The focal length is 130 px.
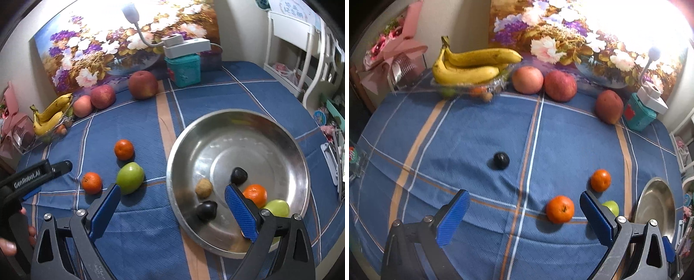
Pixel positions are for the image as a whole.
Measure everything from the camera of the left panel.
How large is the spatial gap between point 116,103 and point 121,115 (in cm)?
7.3

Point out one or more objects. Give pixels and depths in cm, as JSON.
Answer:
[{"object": "green fruit", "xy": [278, 208], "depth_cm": 11.4}, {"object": "steel bowl", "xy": [254, 121], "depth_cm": 20.5}, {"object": "tan fruit", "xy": [203, 188], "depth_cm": 16.4}]

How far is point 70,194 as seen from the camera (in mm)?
205

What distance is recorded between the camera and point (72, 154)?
10.47 inches

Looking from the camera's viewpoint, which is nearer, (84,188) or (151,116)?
(84,188)

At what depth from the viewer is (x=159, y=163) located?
21.6 centimetres

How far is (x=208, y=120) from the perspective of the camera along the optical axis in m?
0.214

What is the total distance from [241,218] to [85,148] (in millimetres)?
326

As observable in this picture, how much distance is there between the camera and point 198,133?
213 mm

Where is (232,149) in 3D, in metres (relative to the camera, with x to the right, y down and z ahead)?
(0.103, 0.002, 0.210)

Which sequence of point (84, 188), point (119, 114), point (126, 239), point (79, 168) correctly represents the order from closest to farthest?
point (126, 239), point (84, 188), point (79, 168), point (119, 114)

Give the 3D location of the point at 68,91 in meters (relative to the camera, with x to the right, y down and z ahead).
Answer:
(-0.361, -0.199, 0.324)

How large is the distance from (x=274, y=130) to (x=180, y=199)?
0.672 feet

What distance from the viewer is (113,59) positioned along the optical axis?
29.9 cm

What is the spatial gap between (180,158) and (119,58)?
344 mm

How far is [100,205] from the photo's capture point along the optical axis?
7.6 cm

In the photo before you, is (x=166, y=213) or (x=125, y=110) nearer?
(x=166, y=213)

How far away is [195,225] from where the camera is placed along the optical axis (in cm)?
14.3
